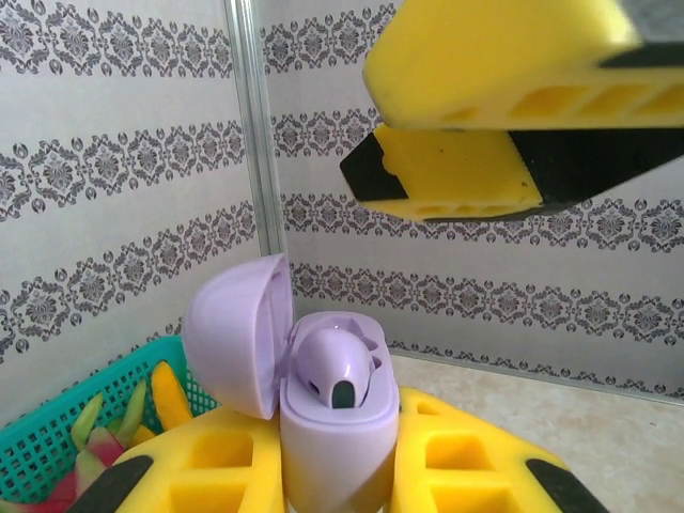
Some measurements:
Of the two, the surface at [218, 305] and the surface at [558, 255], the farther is the surface at [558, 255].
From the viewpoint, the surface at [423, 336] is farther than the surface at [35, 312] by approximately 29.2 cm.
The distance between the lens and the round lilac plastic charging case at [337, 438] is 6.2 cm.
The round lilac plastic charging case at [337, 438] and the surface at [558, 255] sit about 62.0 cm from each other.
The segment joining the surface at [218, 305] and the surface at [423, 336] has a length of 70.0 cm.
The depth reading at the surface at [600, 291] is 58.4 cm.
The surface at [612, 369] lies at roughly 61.2 cm from the camera.
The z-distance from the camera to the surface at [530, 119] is 7.5 cm.
